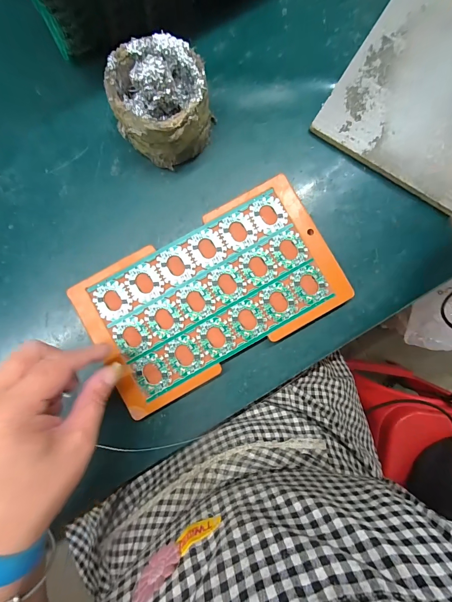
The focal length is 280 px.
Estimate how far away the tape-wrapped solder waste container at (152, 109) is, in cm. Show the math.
Edges: (161, 32), (161, 168)
True size ≈ 12.3 cm
Apparent size = 168 - 32 = 136 px
Depth = focal length · true size / apparent size = 280 · 12.3 / 136 = 25.3 cm
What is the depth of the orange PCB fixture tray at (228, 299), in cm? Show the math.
Edges: (93, 343), (313, 221)
True size ≈ 23.8 cm
Apparent size = √((313 - 93)² + (343 - 221)²) = 252 px
Depth = focal length · true size / apparent size = 280 · 23.8 / 252 = 26.4 cm
